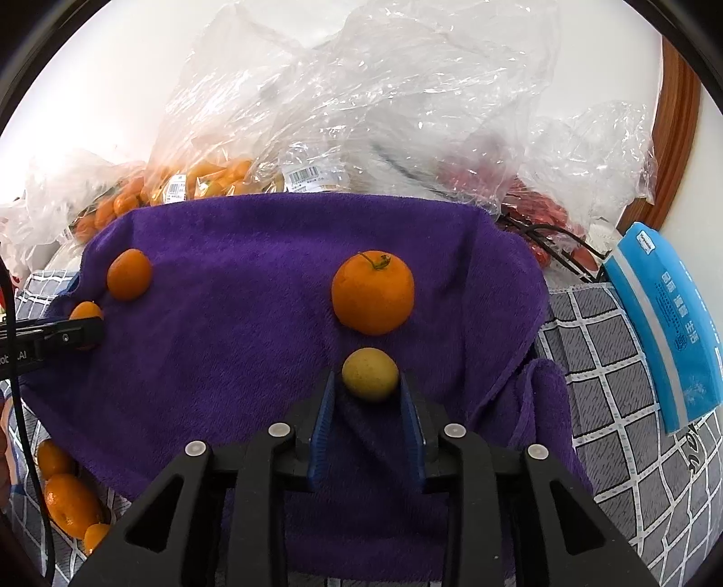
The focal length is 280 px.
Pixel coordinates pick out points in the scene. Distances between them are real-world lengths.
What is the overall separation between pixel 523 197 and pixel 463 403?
19.9cm

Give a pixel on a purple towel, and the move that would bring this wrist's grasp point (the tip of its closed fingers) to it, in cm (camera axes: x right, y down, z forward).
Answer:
(253, 280), offset (-7.6, -5.4, 4.5)

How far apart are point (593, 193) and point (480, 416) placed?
0.972 feet

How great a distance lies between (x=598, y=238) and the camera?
235 mm

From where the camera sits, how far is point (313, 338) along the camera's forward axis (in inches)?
5.73

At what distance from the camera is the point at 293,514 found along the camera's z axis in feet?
0.289

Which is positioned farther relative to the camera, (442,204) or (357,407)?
(442,204)

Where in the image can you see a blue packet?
(664, 325)

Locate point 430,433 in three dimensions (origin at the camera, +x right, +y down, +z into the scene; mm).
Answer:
(18, 36, 74)

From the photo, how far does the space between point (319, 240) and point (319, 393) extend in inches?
4.98

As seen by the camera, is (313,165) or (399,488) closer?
(399,488)

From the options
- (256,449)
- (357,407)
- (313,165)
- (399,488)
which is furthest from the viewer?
(313,165)

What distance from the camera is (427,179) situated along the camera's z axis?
0.665 ft

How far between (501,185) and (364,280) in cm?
14.6

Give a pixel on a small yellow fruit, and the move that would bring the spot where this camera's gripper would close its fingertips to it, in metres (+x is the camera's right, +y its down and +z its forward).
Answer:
(371,373), offset (0.001, -0.009, -0.015)

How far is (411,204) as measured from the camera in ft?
0.591

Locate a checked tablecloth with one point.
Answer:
(633, 406)

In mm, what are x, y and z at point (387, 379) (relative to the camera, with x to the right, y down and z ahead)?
(9, 30, 114)

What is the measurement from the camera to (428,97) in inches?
5.53

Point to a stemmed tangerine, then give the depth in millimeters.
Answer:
(372, 292), 128 millimeters

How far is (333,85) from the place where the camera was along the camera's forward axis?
0.169 metres

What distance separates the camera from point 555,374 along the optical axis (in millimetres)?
96
